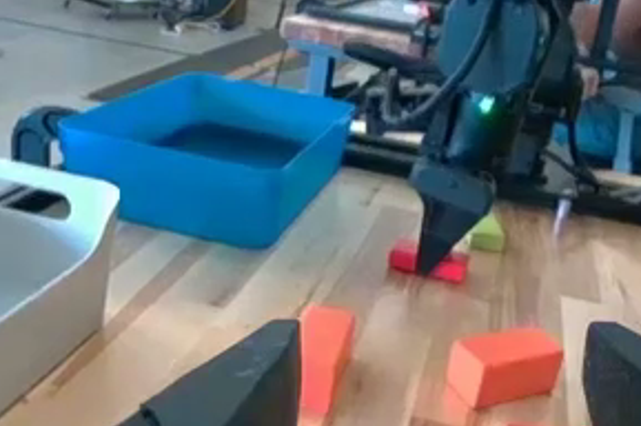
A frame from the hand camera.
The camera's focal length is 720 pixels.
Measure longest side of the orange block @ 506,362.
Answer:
approx. 6.9 centimeters
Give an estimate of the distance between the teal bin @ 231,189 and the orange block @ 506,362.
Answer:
approx. 24.4 centimeters
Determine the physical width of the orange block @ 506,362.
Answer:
approx. 3.9 centimeters
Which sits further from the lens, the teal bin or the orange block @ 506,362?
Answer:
the teal bin
